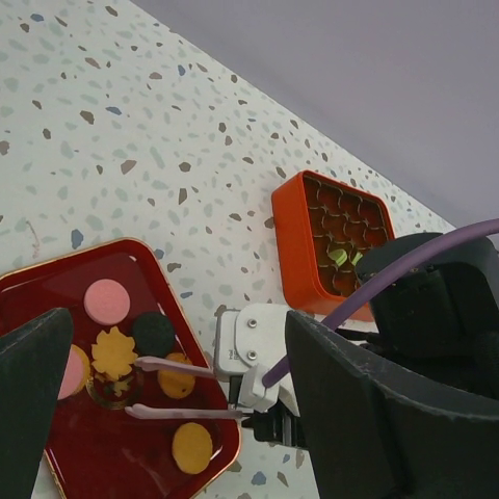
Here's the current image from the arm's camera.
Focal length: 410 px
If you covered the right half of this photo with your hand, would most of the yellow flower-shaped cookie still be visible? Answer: Yes
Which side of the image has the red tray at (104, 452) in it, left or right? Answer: Left
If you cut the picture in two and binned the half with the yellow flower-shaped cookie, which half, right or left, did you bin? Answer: Left
